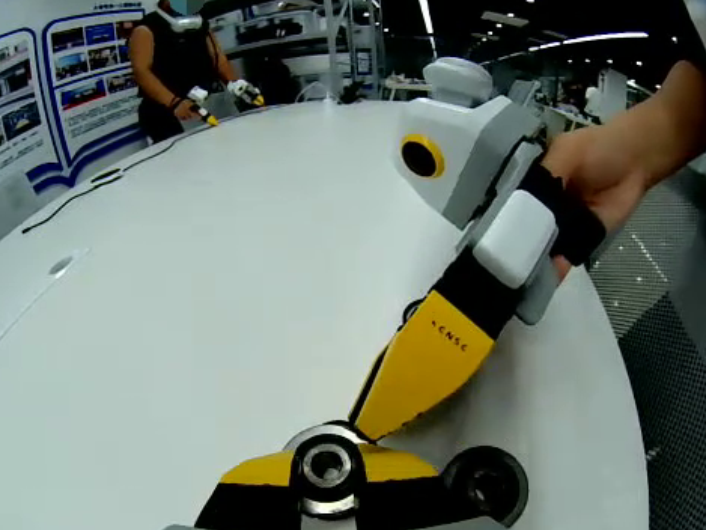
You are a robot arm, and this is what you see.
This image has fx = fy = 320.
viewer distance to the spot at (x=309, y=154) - 553 mm
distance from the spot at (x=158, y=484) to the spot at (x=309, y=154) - 542 mm
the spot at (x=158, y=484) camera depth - 108 mm
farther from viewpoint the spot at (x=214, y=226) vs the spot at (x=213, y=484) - the spot at (x=214, y=226)
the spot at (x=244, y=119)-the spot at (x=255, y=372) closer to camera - the spot at (x=255, y=372)
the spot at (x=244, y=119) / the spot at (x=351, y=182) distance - 966 mm
